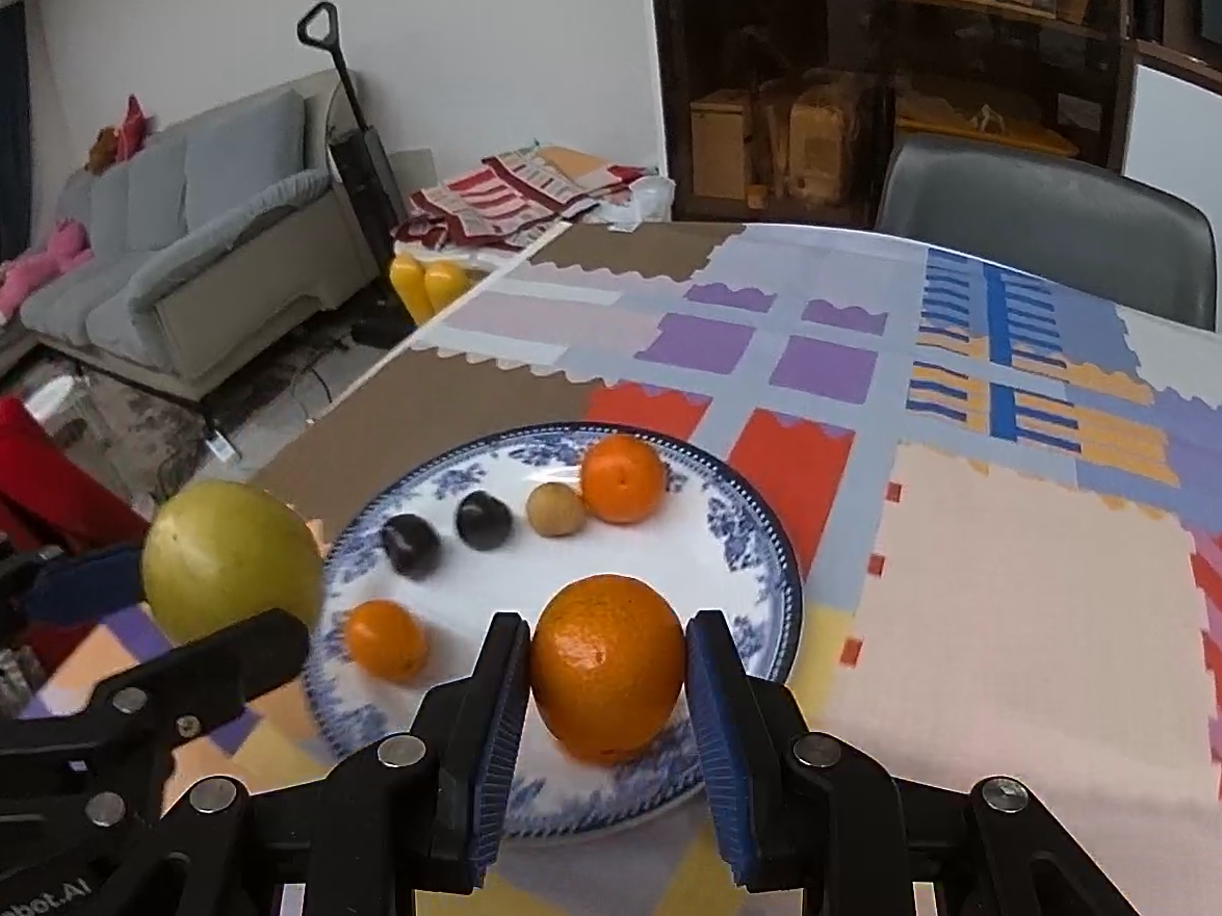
The horizontal direction the patchwork cloth at <1079, 551> must move in the image to reach the blue-patterned plate at <715, 551> is left.
the depth move for the large yellow-green fruit at <224, 556> to reach the patchwork cloth at <1079, 551>, relative to the camera, is farther
In this photo, the way the patchwork cloth at <1079, 551> must go, left or right, to reach the orange at <623, 476> is left.
Relative to the large yellow-green fruit at <224, 556>, the blue-patterned plate at <715, 551> is on the right in the image.
